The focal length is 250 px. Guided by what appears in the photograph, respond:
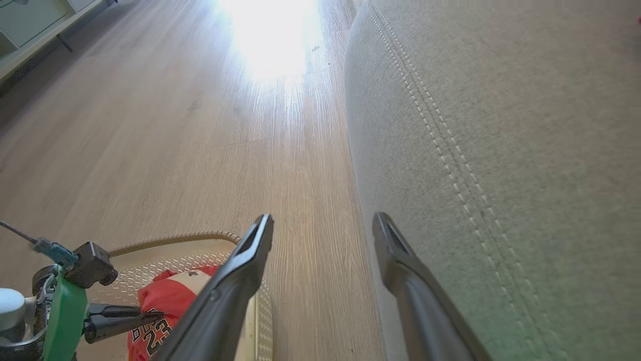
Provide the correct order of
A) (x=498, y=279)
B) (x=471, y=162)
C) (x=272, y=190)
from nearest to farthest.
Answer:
1. (x=498, y=279)
2. (x=471, y=162)
3. (x=272, y=190)

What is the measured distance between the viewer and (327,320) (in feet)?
1.271

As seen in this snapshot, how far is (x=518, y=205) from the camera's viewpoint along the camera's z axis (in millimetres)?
109

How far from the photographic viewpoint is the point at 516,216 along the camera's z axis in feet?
0.356

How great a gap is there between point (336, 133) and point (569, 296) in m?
0.579

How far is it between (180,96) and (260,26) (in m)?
0.539

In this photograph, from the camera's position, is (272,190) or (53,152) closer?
(272,190)

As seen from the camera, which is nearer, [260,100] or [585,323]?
[585,323]

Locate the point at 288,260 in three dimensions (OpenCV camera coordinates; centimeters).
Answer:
(-5.6, 14.7, 45.4)

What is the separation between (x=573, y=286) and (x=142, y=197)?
2.374 ft

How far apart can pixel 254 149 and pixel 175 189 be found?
8.29 inches

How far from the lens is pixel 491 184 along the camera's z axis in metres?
0.122

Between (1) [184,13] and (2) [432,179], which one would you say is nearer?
(2) [432,179]

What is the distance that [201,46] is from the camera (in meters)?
1.084

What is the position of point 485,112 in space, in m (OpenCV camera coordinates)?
(0.093, -0.038, 0.137)

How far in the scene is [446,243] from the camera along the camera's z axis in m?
0.136

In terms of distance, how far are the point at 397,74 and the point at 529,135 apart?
0.401 feet

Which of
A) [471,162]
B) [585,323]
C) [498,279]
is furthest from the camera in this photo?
[471,162]

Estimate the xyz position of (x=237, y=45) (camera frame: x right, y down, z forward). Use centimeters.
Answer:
(-34.5, -56.9, 103.8)

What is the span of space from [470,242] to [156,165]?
2.433 feet

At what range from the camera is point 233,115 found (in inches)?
29.22

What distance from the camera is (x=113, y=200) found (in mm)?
601

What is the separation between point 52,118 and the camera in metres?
0.910
